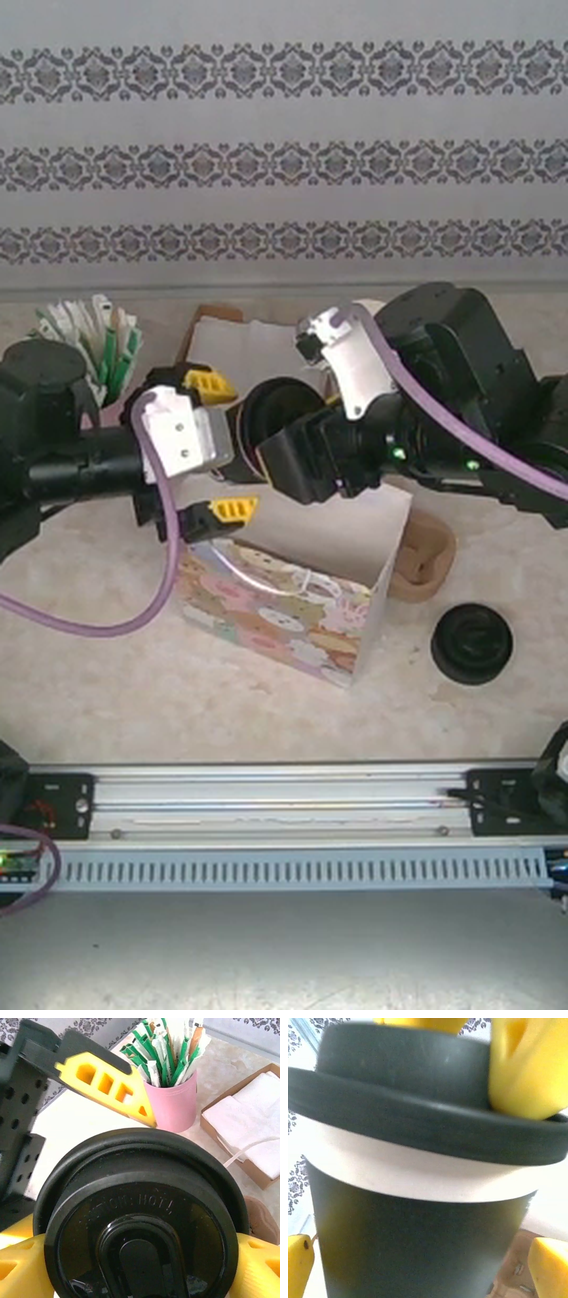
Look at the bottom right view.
the takeout coffee seen at x=416, y=1250 distance from fingertips	3cm
